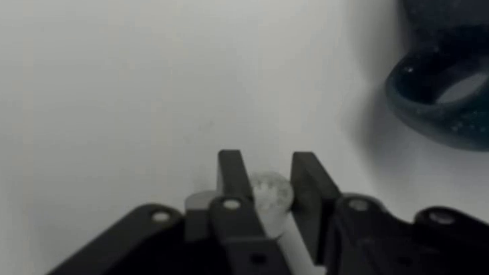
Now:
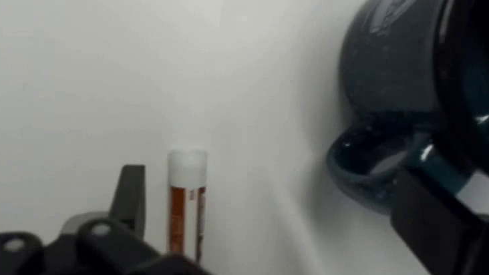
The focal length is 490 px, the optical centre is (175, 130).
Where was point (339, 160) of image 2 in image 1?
[400, 88]
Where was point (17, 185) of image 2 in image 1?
[48, 133]
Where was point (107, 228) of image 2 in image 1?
on the gripper
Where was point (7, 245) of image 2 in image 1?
on the gripper
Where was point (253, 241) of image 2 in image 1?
hidden
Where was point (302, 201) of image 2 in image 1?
[356, 136]
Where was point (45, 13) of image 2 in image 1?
out of view
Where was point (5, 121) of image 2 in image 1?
[30, 66]
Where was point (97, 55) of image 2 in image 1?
out of view
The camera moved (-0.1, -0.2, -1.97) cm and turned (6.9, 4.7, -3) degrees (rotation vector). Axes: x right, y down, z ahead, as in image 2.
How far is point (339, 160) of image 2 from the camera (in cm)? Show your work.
Match in image 1: (400, 88)
Lens distortion: small
Without the rotation = (400, 88) rotated by (-6.9, -4.7, 3) degrees = (353, 158)
Shift in x = 353 - 339 = 14 px
Pixels from centre = 353 - 175 = 178 px
Depth = (focal length * move right - pixels from centre * move ahead) / shift = (490 * (-0.1) - 178 * (-1.97)) / 14 = (-49 - (-350.66)) / 14 = 301.66 / 14 = 21.5 cm
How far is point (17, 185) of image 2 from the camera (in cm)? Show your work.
Match in image 1: (48, 133)
Lens distortion: small
Without the rotation = (48, 133) rotated by (-6.9, -4.7, 3) degrees = (1, 185)
Shift in x = 1 - 17 = -16 px
Pixels from centre = 1 - 175 = -174 px
Depth = (focal length * move right - pixels from centre * move ahead) / shift = (490 * (-0.1) - (-174) * (-1.97)) / (-16) = (-49 - 342.78) / (-16) = -391.78 / (-16) = 24.5 cm
